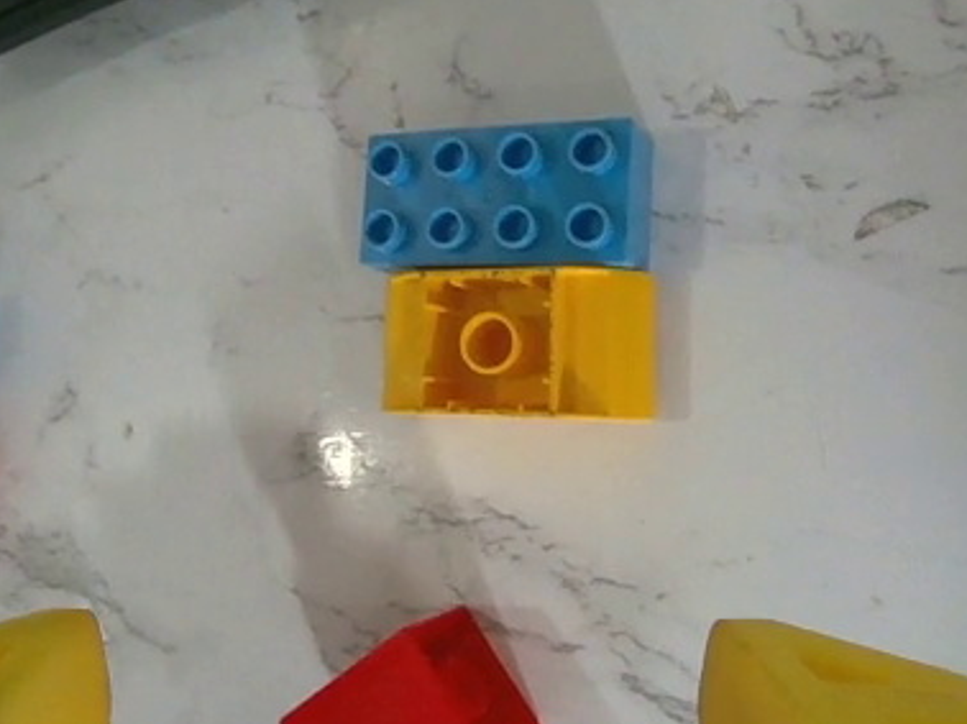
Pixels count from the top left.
Question: How far should the red lego near (431, 707) move left/right, up/down and forward/back, in the camera's frame, to reach where the small blue brick near (556, 193) is?
Answer: right 1.1 in / up 4.1 in / forward 0.6 in

Question: Using the yellow brick near (528, 341) as the origin, is the small blue brick near (556, 193) up or down along the image's vertical axis?
Answer: up

Question: From what you can see, is the yellow brick near (528, 341) too wide to fit between fingers opened to 0.6 in? True or false?
Answer: true

Question: Is the small blue brick near (556, 193) over 0.5 in wide? True or false?
Answer: true

